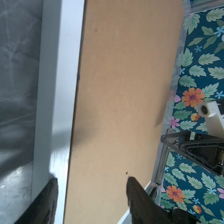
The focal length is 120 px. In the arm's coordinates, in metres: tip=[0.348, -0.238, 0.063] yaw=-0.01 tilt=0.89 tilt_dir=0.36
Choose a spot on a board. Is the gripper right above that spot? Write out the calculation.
Board: at (125, 77)
Where the gripper would land: (65, 168)
Gap right in the image ≈ 0.071 m
Gap up in the image ≈ 0.079 m
Image right, in the arm's axes = (cos(yaw), sin(yaw)) = (cos(-0.01), sin(-0.01)) = (1.000, -0.010)
Image up, in the arm's axes = (-sin(yaw), cos(yaw)) = (0.010, 1.000)
Move = gap right × image right + gap up × image up = 0.071 × (1.000, -0.010) + 0.079 × (0.010, 1.000) = (0.072, 0.078) m
Goal = tip + move = (0.348, -0.238) + (0.072, 0.078) = (0.420, -0.160) m
Distance to move = √(0.072² + 0.078²) = 0.106 m
Lined up (within 0.02 m)? 0.106 ≥ 0.02, so no
